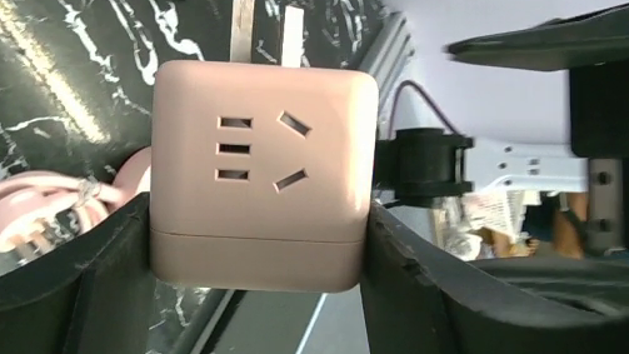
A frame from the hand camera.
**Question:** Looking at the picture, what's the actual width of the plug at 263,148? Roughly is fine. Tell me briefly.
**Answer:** Around 2 inches across.

